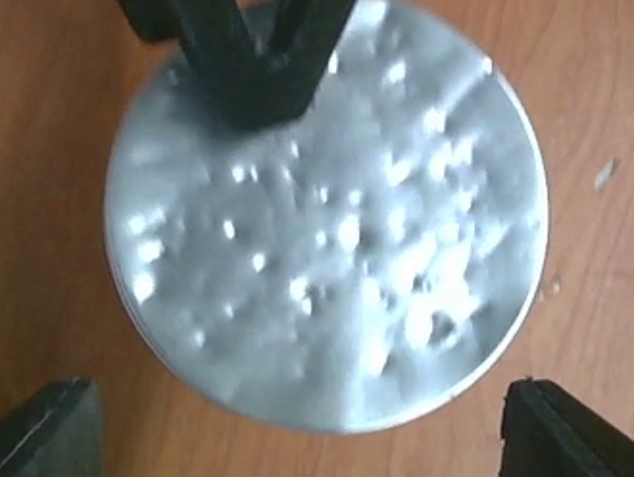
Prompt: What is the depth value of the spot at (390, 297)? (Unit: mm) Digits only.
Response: 137

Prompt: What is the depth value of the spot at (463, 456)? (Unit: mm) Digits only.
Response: 206

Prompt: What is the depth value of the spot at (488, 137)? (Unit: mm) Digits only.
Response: 146

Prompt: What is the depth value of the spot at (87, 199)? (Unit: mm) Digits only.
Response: 202

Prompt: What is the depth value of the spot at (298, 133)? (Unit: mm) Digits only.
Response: 139

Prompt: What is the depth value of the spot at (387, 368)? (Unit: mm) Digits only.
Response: 136

